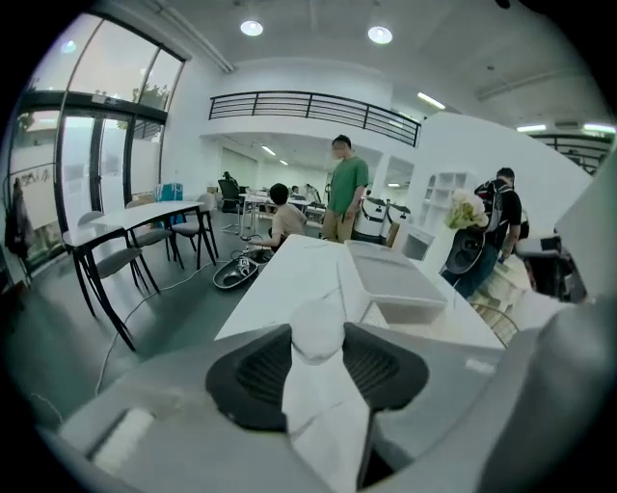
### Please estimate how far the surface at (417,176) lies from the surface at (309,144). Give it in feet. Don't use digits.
Nine feet

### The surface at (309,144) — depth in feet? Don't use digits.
Eleven feet

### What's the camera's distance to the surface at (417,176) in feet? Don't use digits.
Nine feet

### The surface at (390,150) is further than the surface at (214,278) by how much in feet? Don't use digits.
Five feet

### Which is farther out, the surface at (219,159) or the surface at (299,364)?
The surface at (219,159)

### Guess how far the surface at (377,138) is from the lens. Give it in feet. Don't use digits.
Nine feet

